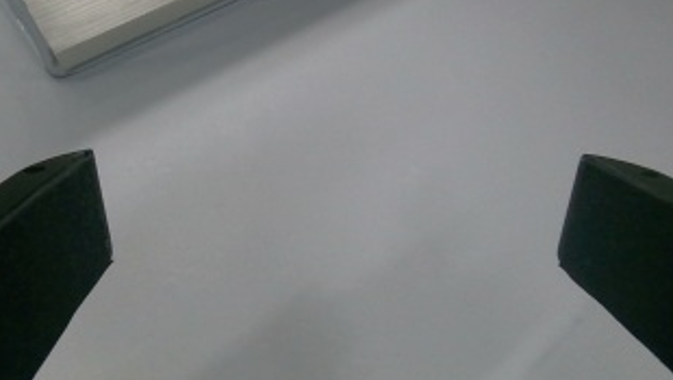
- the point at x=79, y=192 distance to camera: 8.2 centimetres
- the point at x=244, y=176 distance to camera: 17.6 centimetres
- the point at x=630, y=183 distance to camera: 8.2 centimetres
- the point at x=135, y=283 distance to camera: 15.0 centimetres
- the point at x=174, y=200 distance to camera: 16.9 centimetres
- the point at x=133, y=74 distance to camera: 20.6 centimetres
